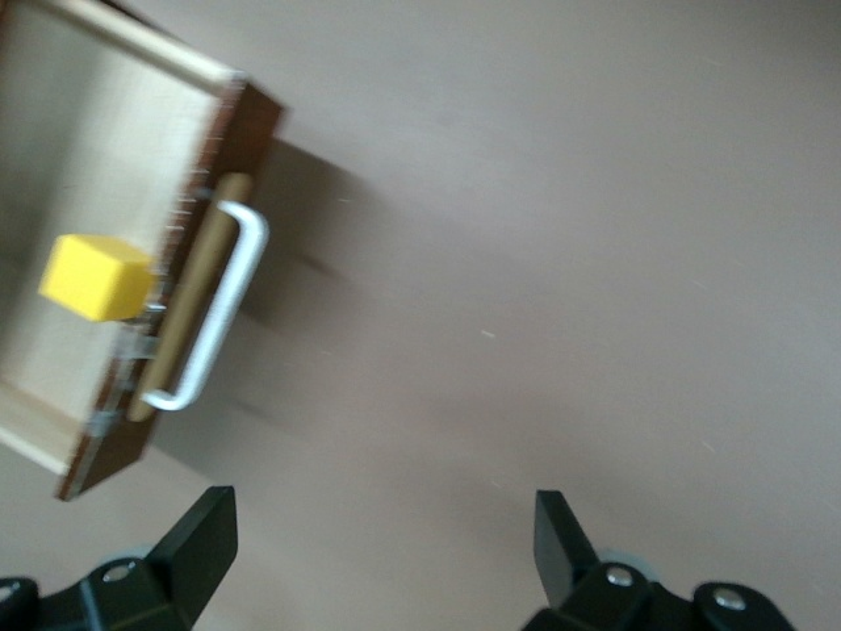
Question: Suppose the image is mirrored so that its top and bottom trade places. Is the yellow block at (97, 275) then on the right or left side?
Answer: left

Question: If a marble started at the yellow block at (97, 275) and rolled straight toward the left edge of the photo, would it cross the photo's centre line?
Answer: no

